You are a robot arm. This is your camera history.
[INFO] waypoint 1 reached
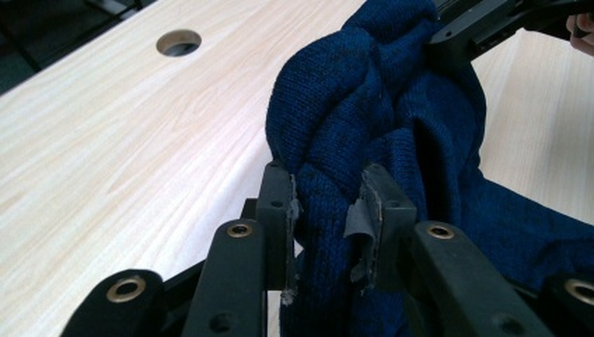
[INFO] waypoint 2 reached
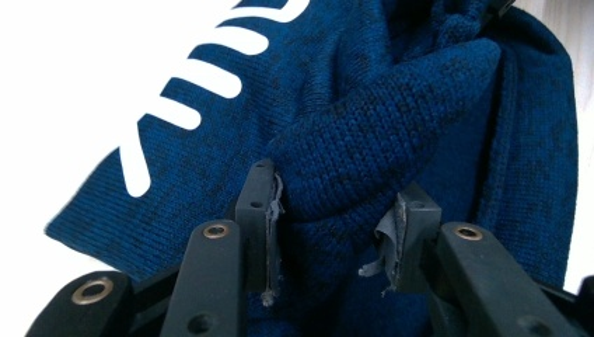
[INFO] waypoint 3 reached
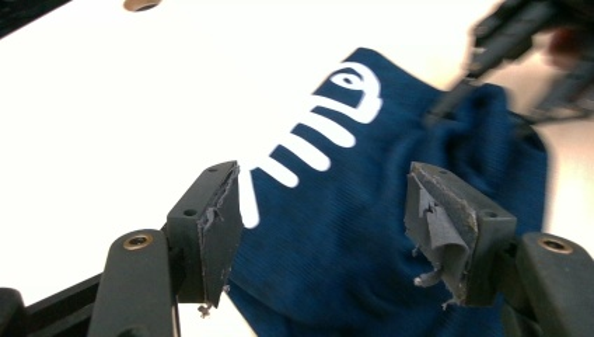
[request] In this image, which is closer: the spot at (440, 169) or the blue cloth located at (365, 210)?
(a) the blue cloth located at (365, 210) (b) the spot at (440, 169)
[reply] (b)
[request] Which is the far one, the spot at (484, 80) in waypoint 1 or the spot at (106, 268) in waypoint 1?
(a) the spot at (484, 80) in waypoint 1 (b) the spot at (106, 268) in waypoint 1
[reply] (a)
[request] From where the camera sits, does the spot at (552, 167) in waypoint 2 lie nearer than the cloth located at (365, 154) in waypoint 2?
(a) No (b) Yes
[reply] (a)
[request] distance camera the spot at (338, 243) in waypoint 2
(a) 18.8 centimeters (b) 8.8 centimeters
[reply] (b)
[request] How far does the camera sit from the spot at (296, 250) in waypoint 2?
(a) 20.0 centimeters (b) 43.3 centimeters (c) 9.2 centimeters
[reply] (c)
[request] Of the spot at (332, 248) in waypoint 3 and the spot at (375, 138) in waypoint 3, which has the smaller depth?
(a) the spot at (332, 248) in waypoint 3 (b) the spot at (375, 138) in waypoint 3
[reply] (a)
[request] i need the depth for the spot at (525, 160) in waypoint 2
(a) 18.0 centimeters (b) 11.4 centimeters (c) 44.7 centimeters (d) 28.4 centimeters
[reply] (b)
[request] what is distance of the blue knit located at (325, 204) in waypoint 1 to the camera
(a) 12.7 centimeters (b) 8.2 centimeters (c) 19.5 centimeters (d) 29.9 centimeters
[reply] (b)
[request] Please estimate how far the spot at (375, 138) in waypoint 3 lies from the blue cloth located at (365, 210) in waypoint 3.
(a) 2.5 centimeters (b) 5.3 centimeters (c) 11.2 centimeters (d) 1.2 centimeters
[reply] (b)
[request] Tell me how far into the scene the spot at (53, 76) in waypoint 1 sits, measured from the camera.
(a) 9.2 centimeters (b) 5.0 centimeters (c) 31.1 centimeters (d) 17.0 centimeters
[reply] (c)
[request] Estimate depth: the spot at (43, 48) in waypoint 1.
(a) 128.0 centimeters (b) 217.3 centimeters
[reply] (a)
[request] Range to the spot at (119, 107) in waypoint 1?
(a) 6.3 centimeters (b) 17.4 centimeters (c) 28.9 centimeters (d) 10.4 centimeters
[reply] (c)
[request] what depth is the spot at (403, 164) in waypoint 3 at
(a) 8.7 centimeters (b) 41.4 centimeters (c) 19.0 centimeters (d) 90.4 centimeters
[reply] (c)
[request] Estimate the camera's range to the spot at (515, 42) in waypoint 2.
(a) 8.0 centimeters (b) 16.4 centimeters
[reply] (b)
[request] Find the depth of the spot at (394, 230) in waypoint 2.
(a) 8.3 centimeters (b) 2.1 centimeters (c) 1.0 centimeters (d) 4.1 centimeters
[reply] (a)
